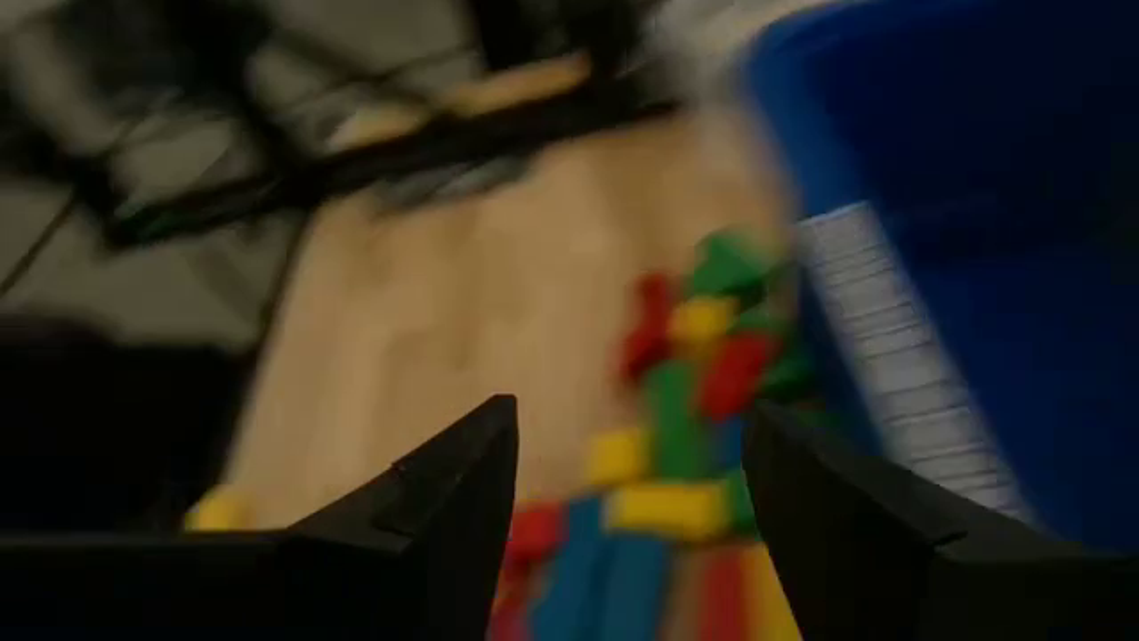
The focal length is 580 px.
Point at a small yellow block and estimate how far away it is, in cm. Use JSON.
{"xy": [673, 510], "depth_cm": 32.7}
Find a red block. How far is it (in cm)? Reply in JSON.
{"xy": [725, 584], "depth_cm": 30.3}
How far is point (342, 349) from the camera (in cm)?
50.7
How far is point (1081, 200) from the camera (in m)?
0.359
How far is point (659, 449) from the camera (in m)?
0.364
